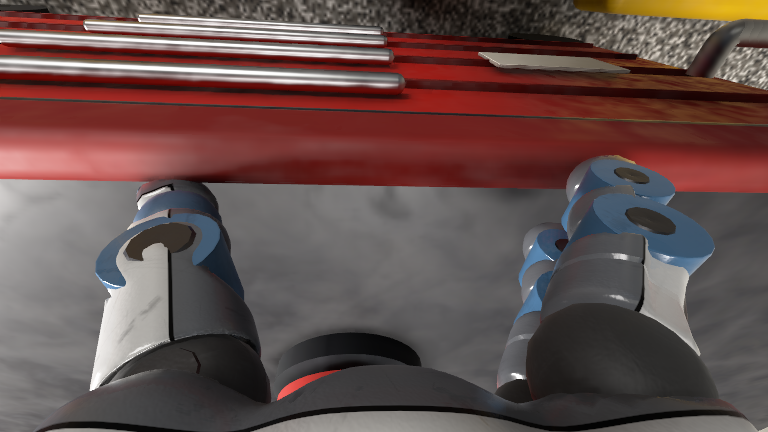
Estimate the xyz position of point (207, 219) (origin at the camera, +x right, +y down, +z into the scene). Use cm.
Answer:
(-4.9, 0.1, 8.2)

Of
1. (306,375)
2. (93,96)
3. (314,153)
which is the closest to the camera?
(314,153)

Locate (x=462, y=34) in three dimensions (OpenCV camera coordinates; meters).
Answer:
(0.219, -0.506, 0.823)

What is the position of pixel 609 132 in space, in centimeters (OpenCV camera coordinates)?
(8.6, -3.2, 11.2)

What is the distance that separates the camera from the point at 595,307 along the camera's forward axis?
0.050 m

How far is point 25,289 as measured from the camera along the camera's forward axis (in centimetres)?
17.1

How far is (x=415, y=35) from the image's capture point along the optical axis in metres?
0.608

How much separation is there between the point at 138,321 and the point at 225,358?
0.018m

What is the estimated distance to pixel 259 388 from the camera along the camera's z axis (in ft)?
0.186

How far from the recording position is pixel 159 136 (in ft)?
0.305

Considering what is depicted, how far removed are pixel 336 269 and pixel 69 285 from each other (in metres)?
0.154

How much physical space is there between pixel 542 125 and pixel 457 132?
1.47 inches

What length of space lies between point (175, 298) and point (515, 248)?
161 millimetres

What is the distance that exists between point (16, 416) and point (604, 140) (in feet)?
1.634

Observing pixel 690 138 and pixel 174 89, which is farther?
pixel 174 89

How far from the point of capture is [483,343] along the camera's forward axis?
233mm

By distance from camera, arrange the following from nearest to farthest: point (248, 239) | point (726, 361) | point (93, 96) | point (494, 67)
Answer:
point (248, 239) < point (93, 96) < point (726, 361) < point (494, 67)

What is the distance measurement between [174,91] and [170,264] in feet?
0.838

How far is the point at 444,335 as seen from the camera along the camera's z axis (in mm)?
223

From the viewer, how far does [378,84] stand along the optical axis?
0.255 metres

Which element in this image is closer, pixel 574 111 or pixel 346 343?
pixel 346 343

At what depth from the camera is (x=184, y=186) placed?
0.099 m
